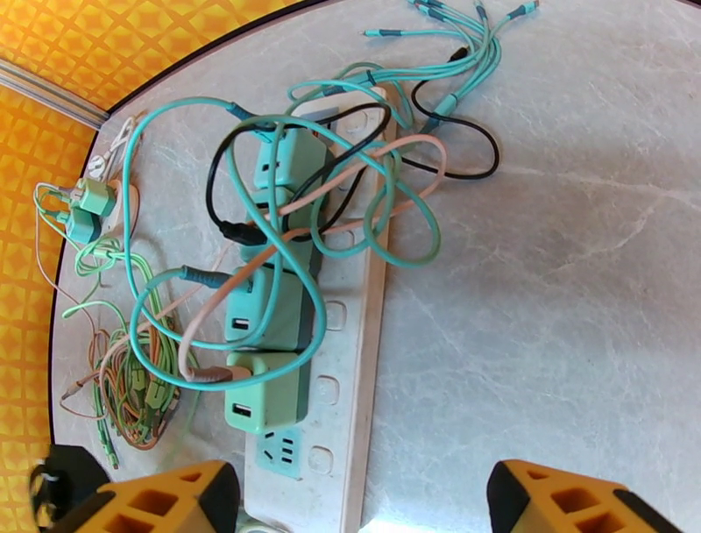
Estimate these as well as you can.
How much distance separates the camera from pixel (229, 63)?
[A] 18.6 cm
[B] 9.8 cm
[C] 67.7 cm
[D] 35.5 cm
D
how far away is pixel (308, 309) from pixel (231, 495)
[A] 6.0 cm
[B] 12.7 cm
B
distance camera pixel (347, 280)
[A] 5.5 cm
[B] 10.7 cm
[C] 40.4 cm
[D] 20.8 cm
D
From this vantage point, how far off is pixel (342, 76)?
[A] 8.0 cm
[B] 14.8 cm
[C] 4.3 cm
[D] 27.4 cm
D
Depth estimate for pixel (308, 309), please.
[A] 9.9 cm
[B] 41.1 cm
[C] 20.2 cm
C
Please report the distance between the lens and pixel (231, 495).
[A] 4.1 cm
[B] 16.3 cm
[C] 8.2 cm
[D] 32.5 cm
C
